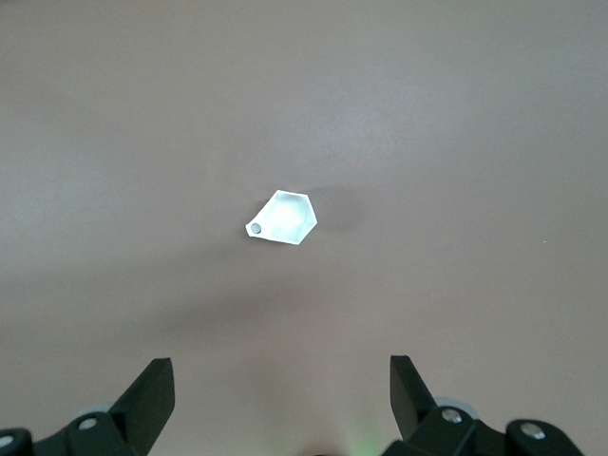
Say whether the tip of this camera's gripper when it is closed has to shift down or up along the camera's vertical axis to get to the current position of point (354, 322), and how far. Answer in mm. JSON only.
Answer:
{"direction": "down", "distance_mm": 113}

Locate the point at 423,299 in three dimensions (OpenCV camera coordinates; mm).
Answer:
(213, 128, 671)

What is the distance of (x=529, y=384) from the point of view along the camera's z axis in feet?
2.264

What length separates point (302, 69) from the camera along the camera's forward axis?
2.025 feet

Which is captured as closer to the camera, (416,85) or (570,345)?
(416,85)

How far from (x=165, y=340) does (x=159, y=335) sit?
0.050ft

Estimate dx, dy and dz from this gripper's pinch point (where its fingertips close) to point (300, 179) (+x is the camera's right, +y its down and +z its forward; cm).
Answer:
(0.1, -14.8, 48.3)

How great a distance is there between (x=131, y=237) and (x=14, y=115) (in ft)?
0.933

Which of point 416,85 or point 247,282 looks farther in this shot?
point 247,282

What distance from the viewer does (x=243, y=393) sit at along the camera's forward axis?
2.305 ft

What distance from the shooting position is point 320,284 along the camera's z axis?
26.47 inches

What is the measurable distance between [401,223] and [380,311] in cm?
16.5

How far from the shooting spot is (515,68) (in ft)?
1.995

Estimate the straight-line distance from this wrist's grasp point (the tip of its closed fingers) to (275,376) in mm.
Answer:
580

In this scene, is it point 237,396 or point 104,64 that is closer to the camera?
point 104,64

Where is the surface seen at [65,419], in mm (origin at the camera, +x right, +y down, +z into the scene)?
(-467, 367, 704)

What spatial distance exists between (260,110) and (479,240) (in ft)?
1.466

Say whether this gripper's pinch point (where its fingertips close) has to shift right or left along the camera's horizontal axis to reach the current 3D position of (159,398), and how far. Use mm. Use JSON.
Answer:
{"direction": "left", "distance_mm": 44}

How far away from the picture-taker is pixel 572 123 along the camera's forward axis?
0.620 m

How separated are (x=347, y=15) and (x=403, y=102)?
0.169 metres

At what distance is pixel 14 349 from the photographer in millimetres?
686

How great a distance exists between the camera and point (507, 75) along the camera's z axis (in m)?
0.610

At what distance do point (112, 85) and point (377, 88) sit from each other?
0.452 m

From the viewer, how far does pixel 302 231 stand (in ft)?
2.098

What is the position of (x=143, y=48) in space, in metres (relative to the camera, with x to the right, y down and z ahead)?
(-0.274, -0.305, 0.615)
